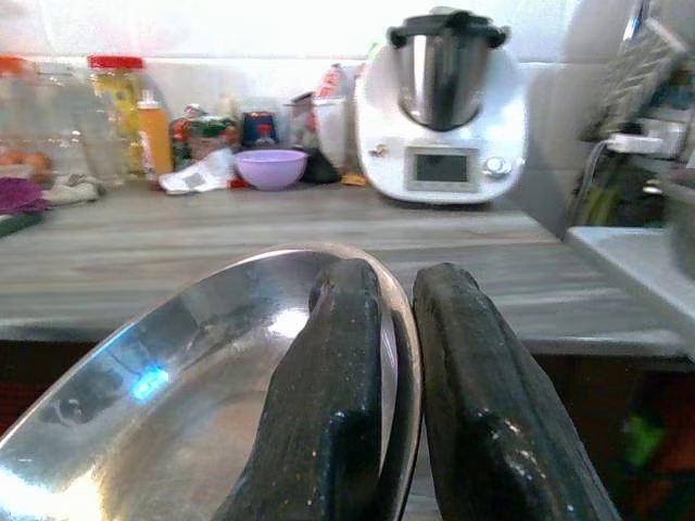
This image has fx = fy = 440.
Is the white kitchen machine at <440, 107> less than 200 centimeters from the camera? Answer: Yep
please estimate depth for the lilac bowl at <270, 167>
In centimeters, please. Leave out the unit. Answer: 79.7
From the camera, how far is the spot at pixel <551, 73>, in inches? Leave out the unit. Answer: 35.7
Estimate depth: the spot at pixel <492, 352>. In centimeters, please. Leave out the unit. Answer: 6.6
